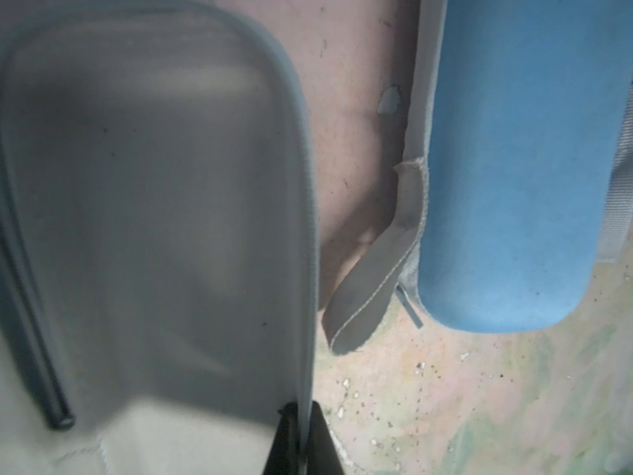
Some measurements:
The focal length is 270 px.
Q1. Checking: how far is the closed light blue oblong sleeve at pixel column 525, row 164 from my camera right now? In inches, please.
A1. 3.5 in

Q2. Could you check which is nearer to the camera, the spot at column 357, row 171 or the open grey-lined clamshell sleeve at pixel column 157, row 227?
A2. the open grey-lined clamshell sleeve at pixel column 157, row 227

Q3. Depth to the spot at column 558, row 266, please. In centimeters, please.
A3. 9.7 cm

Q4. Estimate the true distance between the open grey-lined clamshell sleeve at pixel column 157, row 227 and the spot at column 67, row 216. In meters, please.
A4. 0.026 m

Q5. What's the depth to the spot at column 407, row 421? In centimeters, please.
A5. 15.1 cm

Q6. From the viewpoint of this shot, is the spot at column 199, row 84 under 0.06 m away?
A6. no

